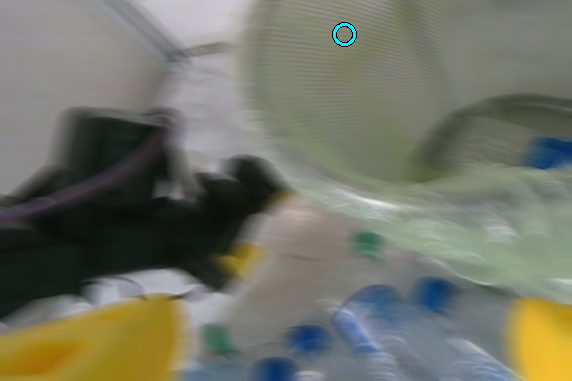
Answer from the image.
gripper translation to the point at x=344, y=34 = Left 0.3 cm, up 1.8 cm, forward 27.5 cm
